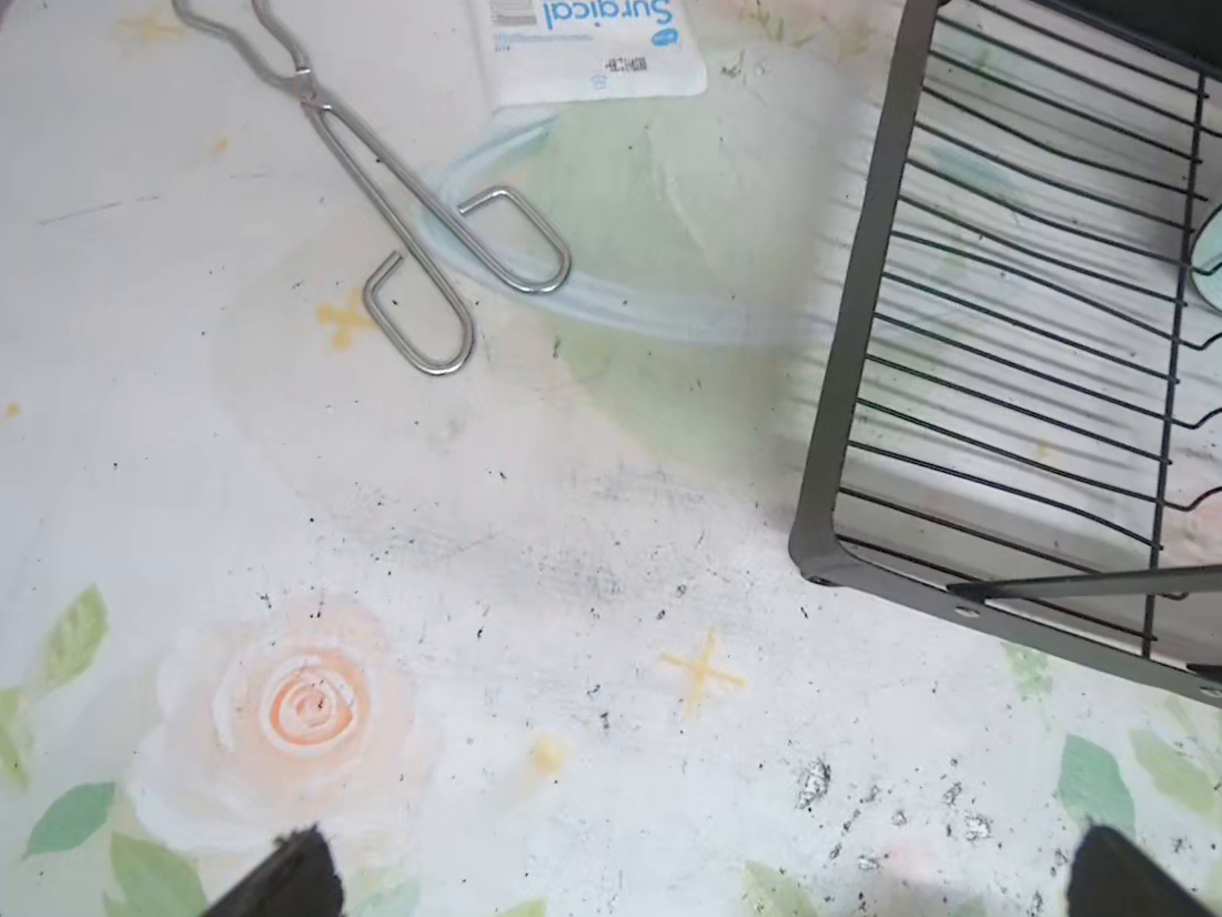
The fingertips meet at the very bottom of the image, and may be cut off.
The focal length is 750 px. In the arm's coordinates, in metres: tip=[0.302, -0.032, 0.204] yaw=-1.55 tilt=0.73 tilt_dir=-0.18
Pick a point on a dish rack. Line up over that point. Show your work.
Dish rack: at (1182, 496)
Where the gripper would land: (609, 731)
Error right in the image ≈ 0.258 m
Error up in the image ≈ 0.090 m
Image right, in the arm's axes = (cos(yaw), sin(yaw)) = (cos(-1.55), sin(-1.55)) = (0.021, -1.000)
Image up, in the arm's axes = (-sin(yaw), cos(yaw)) = (1.000, 0.021)
Move = error right * image right + error up * image up = 0.258 * (0.021, -1.000) + 0.090 * (1.000, 0.021) = (0.095, -0.256) m
New position = tip + move = (0.302, -0.032) + (0.095, -0.256) = (0.397, -0.288) m
Length of the move = sqrt(0.095^2 + (-0.256)^2) = 0.273 m
Lined up already (within 0.02 m)? 0.273 >= 0.02, so no
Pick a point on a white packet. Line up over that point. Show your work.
White packet: at (583, 24)
Where the gripper would land: (609, 731)
Error right in the image ≈ -0.019 m
Error up in the image ≈ 0.273 m
Image right, in the arm's axes = (cos(yaw), sin(yaw)) = (cos(-1.55), sin(-1.55)) = (0.021, -1.000)
Image up, in the arm's axes = (-sin(yaw), cos(yaw)) = (1.000, 0.021)
Move = error right * image right + error up * image up = -0.019 * (0.021, -1.000) + 0.273 * (1.000, 0.021) = (0.273, 0.025) m
New position = tip + move = (0.302, -0.032) + (0.273, 0.025) = (0.575, -0.007) m
Length of the move = sqrt(0.273^2 + 0.025^2) = 0.274 m
Lined up already (within 0.02 m)? 0.274 >= 0.02, so no
